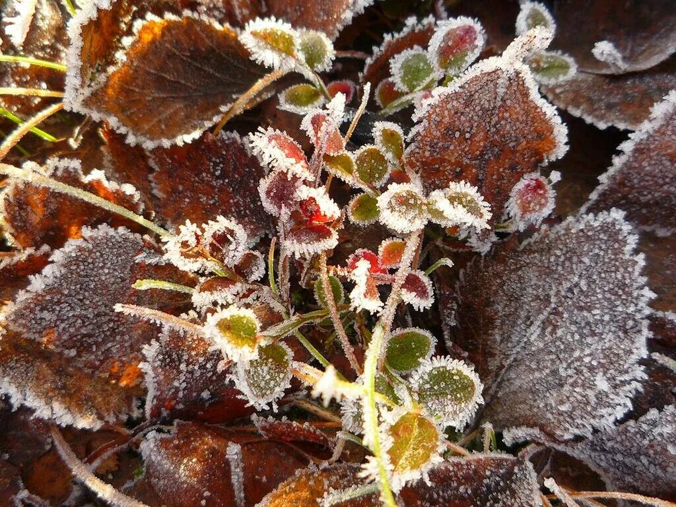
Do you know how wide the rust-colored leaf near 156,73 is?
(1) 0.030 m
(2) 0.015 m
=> (1)
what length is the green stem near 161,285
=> 0.012 m
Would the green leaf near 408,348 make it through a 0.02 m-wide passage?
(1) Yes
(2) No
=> (1)
